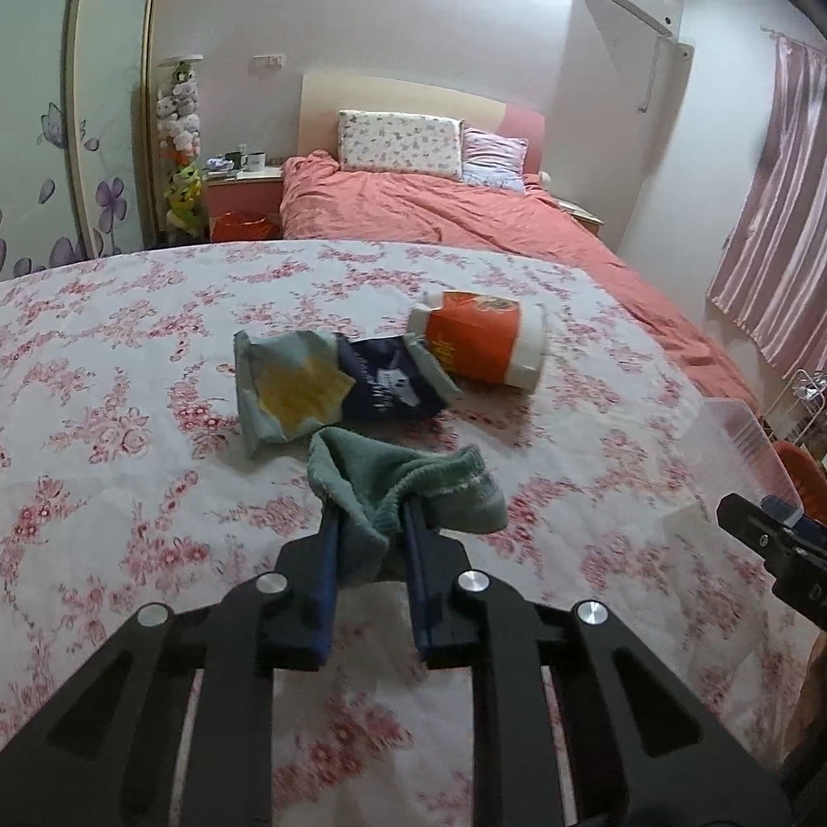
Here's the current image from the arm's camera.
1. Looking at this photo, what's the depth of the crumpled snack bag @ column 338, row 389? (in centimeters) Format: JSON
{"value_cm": 17.3}
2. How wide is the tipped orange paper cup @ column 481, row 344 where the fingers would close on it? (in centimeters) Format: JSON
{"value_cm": 8.1}
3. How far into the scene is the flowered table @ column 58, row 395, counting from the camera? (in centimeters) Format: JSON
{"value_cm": 18.1}
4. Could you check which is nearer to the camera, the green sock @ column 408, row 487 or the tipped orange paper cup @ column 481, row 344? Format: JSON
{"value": "green sock"}
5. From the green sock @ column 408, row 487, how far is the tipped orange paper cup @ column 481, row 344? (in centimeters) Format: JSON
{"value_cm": 12.3}
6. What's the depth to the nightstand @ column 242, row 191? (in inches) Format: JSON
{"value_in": 63.3}
